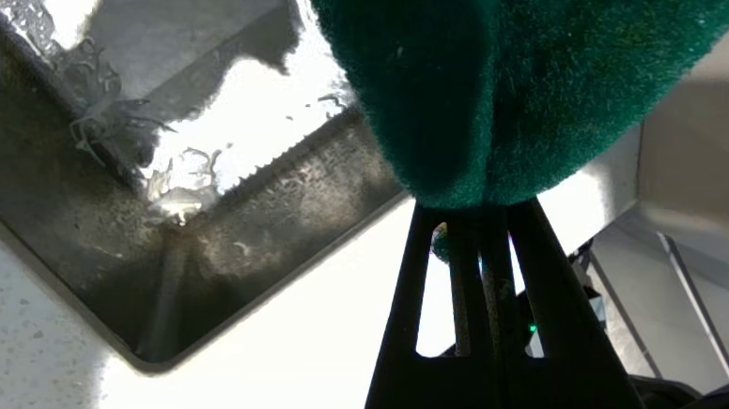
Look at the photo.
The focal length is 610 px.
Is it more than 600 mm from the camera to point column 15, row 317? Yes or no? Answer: No
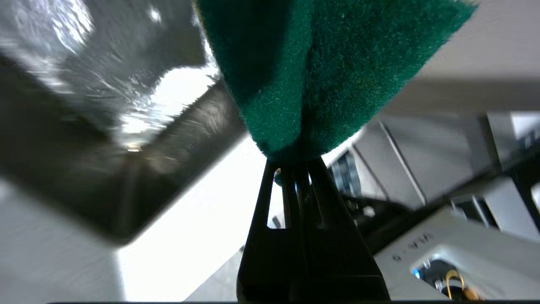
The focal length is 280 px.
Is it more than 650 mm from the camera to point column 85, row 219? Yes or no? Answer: No
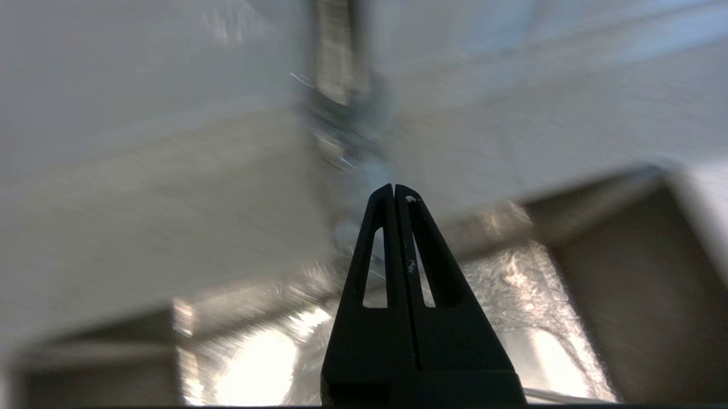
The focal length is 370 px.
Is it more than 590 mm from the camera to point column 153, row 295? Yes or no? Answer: No
